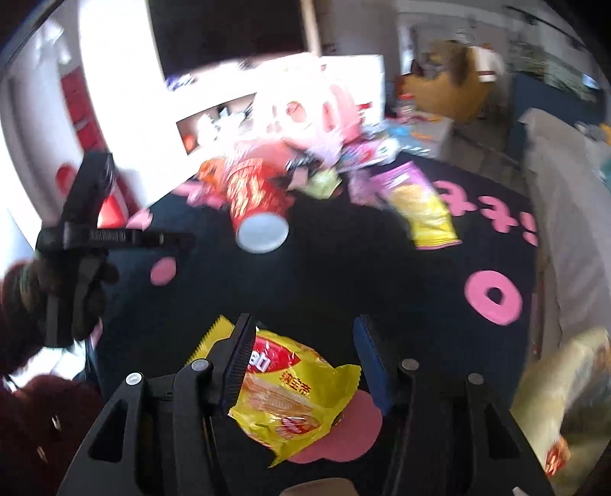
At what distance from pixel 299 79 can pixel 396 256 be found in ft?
1.025

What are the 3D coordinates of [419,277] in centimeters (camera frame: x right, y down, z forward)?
(9.8, 1.6, 18.4)

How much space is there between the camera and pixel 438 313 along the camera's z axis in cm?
15.8

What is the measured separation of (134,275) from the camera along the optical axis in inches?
10.01

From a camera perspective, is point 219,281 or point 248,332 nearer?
point 248,332

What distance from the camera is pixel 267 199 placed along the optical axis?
0.700 feet

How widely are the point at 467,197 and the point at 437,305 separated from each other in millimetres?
179

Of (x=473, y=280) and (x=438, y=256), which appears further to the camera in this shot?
(x=438, y=256)

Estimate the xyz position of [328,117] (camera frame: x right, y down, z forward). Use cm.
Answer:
(3.8, -21.8, 31.6)

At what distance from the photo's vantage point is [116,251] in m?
0.307

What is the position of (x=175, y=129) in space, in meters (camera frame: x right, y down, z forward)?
(-0.892, -0.897, 1.264)

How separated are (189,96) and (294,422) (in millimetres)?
1870

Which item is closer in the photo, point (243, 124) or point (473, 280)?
point (473, 280)

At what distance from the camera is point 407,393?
2.46 inches

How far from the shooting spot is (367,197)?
24.3 cm

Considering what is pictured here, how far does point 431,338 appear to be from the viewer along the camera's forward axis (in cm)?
14.7

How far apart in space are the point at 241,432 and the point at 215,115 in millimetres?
2180

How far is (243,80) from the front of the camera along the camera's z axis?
5.017 feet

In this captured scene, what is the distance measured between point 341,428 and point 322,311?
91mm

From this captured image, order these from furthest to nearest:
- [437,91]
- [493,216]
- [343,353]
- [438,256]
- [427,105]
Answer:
[427,105]
[437,91]
[493,216]
[438,256]
[343,353]

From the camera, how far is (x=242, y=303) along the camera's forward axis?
0.651ft

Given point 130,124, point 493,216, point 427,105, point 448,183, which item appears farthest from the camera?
point 427,105

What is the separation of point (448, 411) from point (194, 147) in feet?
6.413
